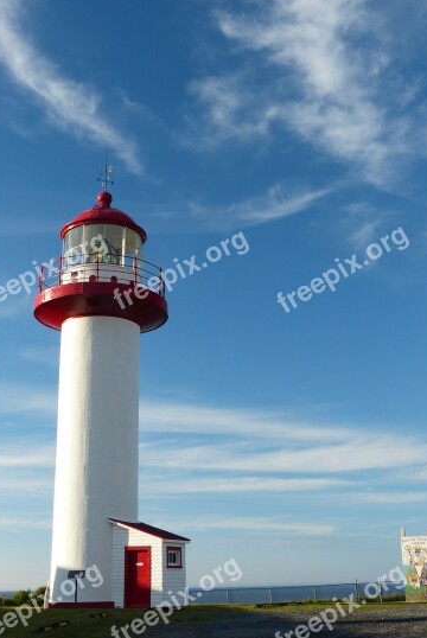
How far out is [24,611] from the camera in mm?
23627

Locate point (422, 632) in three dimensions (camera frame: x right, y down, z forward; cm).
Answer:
(427, 640, 1586)

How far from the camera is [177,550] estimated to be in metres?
27.1

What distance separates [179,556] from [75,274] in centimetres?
1105

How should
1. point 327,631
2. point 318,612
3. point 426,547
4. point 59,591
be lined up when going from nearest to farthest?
1. point 327,631
2. point 318,612
3. point 59,591
4. point 426,547

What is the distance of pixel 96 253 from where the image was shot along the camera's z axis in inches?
1175

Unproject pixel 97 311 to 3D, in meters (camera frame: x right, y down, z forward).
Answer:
(-4.36, -0.29, 29.03)

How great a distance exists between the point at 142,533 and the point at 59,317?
8889 millimetres

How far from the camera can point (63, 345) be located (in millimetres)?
29748

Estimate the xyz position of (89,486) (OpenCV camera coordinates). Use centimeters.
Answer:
(-441, 597, 2751)

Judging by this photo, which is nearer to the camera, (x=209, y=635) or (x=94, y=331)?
(x=209, y=635)

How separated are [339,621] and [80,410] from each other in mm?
13208

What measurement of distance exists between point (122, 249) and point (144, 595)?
12841 millimetres

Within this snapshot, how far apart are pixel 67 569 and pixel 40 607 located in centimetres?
157

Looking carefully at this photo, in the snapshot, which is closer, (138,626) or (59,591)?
(138,626)

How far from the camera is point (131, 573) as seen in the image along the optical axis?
87.7ft

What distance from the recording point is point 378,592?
3162 centimetres

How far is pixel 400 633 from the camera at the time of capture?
15793 mm

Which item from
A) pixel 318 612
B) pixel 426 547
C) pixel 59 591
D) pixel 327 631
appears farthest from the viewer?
pixel 426 547

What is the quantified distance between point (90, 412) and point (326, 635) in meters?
14.5

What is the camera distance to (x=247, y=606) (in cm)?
2841

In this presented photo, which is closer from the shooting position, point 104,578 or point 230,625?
point 230,625

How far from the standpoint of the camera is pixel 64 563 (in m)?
27.0
